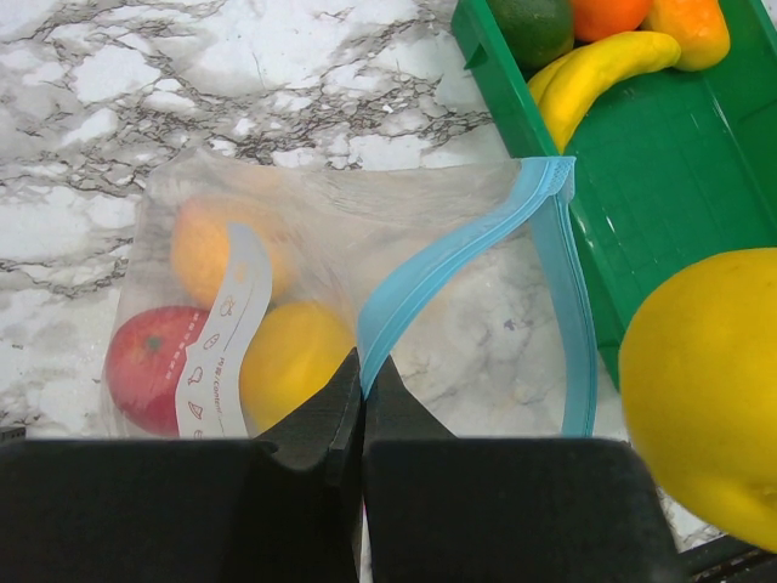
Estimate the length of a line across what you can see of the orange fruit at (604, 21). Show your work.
Actual size ≈ 5.5 cm
Endpoints: (574, 21), (642, 21)
Size in the image = 642 - 574 = 68 px
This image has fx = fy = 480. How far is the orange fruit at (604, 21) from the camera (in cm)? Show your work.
Distance from the camera = focal length · actual size / size in the image = 480 · 5.5 / 68 = 38.8 cm
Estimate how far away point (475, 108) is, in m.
0.393
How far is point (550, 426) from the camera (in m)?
0.369
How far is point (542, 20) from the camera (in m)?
0.345
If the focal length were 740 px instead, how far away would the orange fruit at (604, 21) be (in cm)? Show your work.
Distance from the camera = focal length · actual size / size in the image = 740 · 5.5 / 68 = 59.9 cm
